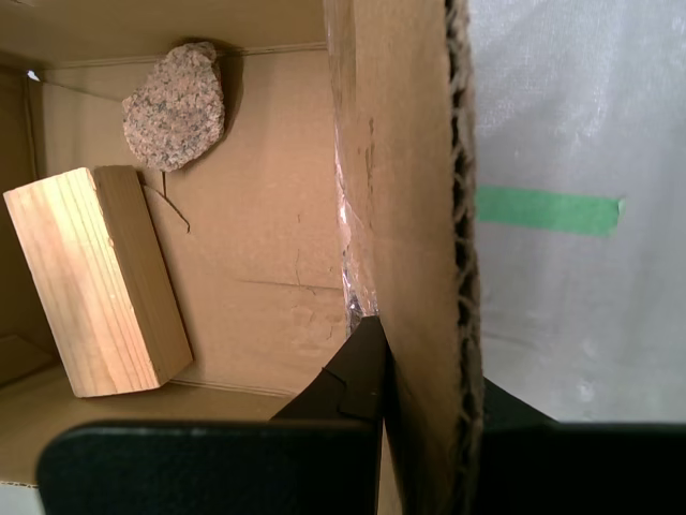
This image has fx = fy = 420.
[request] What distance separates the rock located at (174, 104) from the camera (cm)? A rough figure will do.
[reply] Approximately 21 centimetres
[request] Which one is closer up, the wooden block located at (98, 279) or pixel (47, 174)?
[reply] The wooden block located at (98, 279)
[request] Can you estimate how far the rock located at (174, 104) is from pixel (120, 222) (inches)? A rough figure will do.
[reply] Approximately 3 inches
